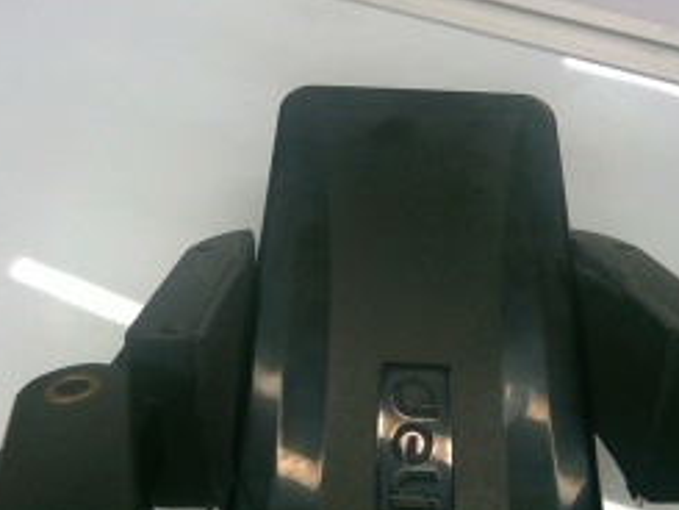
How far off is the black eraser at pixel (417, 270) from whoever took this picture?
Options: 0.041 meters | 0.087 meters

0.087 meters

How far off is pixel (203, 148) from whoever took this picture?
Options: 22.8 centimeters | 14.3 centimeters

14.3 centimeters

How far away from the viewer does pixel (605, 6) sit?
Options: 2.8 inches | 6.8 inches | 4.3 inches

6.8 inches

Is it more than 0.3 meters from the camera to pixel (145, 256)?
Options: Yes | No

No

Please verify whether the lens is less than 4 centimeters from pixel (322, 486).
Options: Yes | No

No

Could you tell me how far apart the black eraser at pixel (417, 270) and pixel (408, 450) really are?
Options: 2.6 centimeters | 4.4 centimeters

2.6 centimeters

